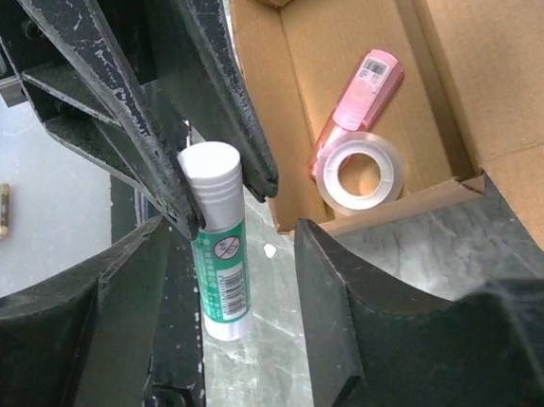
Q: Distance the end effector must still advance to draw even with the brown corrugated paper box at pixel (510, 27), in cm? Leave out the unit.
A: 7.0
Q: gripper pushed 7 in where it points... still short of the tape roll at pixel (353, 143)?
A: No.
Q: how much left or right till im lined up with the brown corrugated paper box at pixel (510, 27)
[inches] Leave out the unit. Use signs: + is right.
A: 4.3
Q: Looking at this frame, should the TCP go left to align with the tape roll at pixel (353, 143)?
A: No.
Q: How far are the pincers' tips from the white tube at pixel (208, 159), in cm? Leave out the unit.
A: 3.7
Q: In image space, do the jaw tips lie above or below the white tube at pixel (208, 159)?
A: Below.
